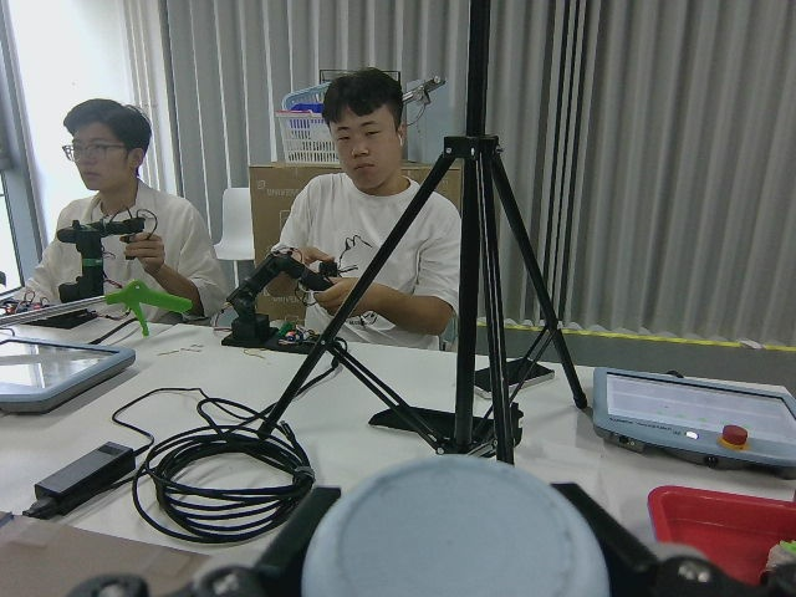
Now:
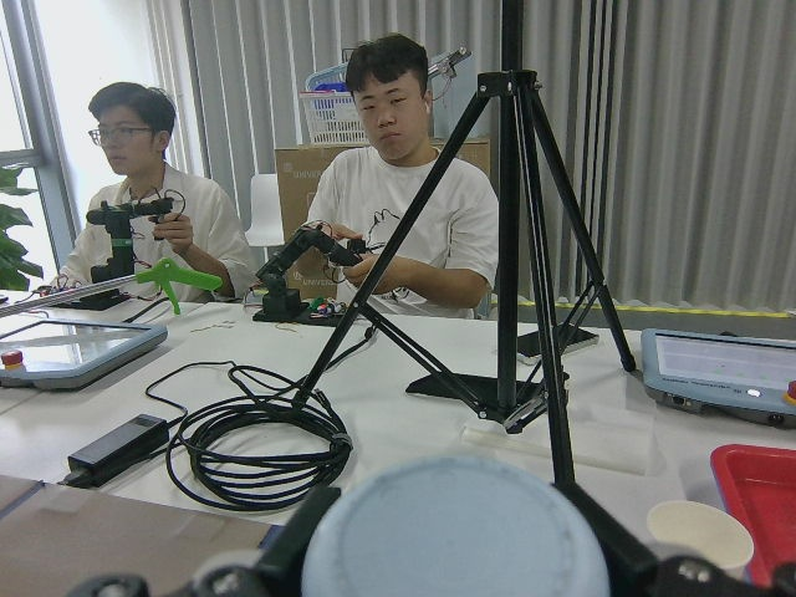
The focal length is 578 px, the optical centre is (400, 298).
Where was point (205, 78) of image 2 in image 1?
[181, 90]
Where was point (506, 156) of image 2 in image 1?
[468, 213]
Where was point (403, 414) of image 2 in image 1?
[365, 447]
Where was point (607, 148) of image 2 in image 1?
[574, 178]
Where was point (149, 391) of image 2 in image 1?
[116, 416]
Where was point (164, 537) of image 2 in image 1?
[131, 573]
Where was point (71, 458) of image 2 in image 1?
[38, 486]
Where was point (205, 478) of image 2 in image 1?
[171, 509]
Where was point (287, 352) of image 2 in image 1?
[255, 380]
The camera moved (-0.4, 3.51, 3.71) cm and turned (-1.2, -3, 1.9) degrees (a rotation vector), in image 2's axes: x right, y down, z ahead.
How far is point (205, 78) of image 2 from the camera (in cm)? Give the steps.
In image 1: (181, 90)
Lens distortion: small
Corrected for the turn = (181, 90) rotated by (1.2, 3, -1.9) degrees = (207, 87)
Disparity in y = 87 − 78 = 9 px, too small to triangulate
Depth by eye ≈ 346.1 cm
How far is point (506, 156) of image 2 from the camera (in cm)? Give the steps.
In image 1: (468, 213)
Lens distortion: small
Corrected for the turn = (468, 213) rotated by (1.2, 3, -1.9) degrees = (496, 197)
Disparity in y = 197 − 156 = 41 px
Pixels from centre = 197 − 298 = -101 px
Depth = (focal length × move down − pixels from centre × move ahead) / disparity = (578 × 3.51 − (-101) × 3.71) / 41 = (2028.78 − (-374.71)) / 41 = 2403.49 / 41 = 58.6 cm
